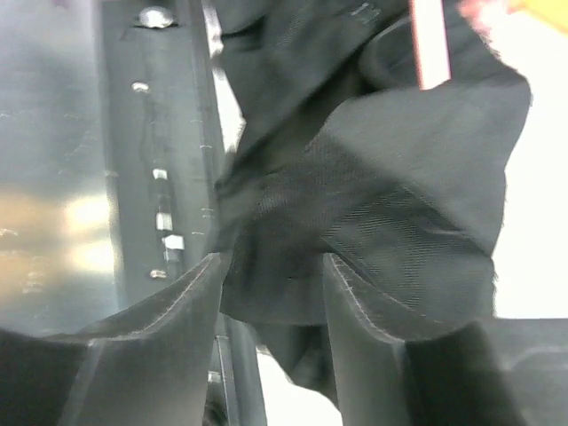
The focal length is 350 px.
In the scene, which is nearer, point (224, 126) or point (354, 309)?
point (354, 309)

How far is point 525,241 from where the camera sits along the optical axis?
45.8 cm

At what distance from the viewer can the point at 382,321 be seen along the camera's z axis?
0.076 meters

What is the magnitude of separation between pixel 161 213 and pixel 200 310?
0.341 meters

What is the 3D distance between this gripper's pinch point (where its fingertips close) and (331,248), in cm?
3.9

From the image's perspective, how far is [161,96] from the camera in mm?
453

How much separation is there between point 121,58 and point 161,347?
1.582 ft

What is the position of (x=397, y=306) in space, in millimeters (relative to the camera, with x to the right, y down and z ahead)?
(28, 23, 88)

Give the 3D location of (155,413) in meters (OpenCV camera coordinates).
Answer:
(-0.029, 0.044, 0.077)

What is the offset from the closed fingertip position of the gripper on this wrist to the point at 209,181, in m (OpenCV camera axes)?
(-0.091, -0.062, 0.294)

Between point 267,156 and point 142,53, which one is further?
point 142,53

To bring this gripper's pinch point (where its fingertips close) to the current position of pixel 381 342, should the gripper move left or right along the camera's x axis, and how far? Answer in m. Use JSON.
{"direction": "right", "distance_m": 0.024}

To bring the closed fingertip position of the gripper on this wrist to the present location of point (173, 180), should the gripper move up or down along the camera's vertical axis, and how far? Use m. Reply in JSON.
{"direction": "up", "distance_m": 0.063}

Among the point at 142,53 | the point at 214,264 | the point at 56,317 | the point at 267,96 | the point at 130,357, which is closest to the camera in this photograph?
the point at 130,357

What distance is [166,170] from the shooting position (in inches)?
17.24

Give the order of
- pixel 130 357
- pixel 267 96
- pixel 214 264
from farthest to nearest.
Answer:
pixel 267 96 > pixel 214 264 > pixel 130 357

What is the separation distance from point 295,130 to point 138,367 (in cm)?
17.8

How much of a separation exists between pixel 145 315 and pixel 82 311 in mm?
391

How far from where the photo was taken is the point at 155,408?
0.252ft

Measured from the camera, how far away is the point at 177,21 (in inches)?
18.53

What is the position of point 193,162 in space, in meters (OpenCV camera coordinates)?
(-0.118, -0.066, 0.444)

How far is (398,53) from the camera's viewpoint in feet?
0.598

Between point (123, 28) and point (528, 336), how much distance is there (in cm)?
55.7

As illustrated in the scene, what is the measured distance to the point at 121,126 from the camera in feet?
1.449

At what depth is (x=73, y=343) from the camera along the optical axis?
0.050m

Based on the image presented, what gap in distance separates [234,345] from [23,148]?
35.6 cm

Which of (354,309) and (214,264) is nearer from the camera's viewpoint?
(354,309)
